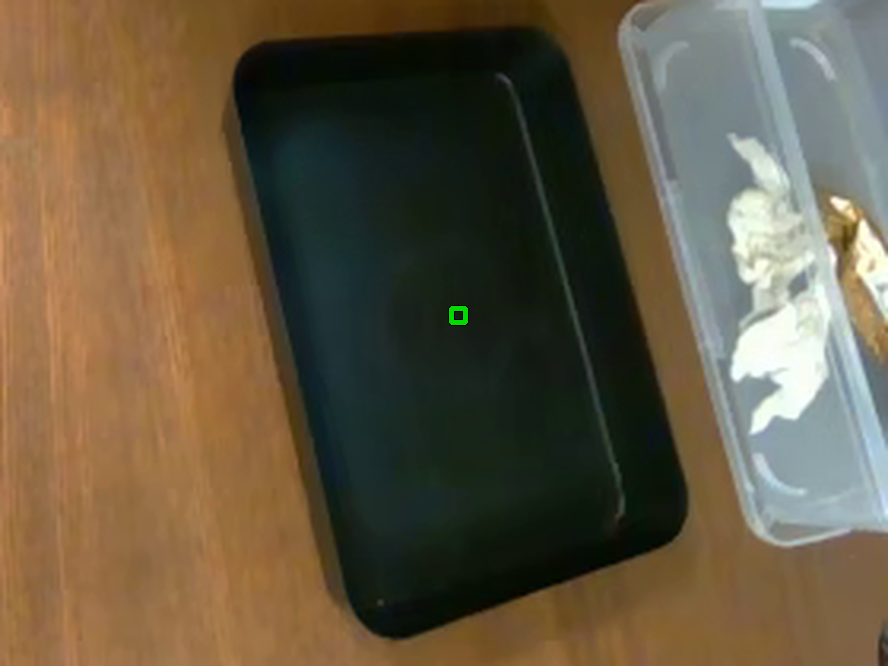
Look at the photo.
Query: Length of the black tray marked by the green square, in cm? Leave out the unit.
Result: 28.4
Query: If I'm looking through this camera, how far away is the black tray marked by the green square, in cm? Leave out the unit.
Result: 52.8
